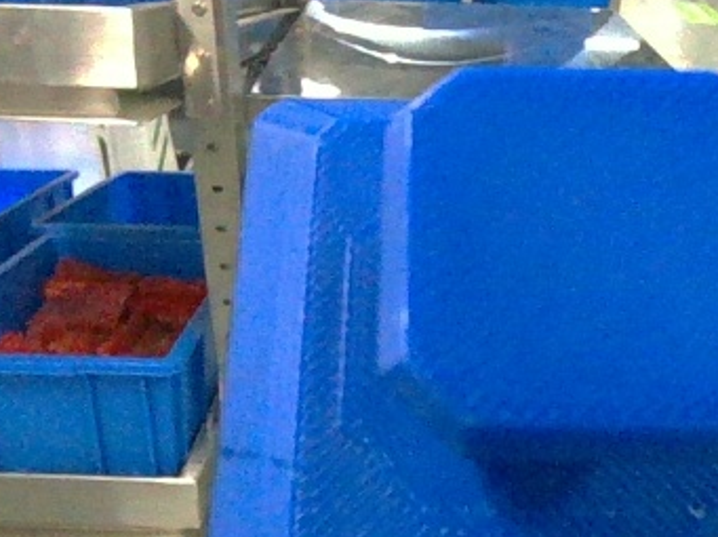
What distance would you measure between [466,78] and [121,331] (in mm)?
1266

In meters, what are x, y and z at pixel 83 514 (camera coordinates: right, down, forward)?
(-0.337, 0.304, 1.057)

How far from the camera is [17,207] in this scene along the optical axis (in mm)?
1620

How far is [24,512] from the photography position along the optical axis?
106.1 cm

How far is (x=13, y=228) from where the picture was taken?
5.249 feet

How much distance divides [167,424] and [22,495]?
0.200 metres

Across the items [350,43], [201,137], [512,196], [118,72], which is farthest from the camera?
[350,43]

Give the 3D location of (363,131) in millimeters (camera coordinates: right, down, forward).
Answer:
(0, -11, 72)

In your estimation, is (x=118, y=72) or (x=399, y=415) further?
(x=118, y=72)

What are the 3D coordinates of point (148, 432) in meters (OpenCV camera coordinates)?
(-0.252, 0.199, 1.037)

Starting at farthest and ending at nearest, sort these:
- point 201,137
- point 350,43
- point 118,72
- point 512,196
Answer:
1. point 350,43
2. point 201,137
3. point 118,72
4. point 512,196

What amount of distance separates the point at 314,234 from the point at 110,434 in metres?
1.038

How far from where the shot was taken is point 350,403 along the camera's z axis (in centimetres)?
6.4

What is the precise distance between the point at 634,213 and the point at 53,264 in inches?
58.47

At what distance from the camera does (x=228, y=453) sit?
6.4 cm

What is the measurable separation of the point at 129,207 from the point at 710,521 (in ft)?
6.035

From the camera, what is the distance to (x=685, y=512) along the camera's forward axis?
0.060 m

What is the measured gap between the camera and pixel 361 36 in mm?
1283

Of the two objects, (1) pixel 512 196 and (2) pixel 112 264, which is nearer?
(1) pixel 512 196

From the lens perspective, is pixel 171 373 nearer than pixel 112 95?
No

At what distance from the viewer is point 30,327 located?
1.308 m

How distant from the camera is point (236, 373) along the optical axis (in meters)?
0.065
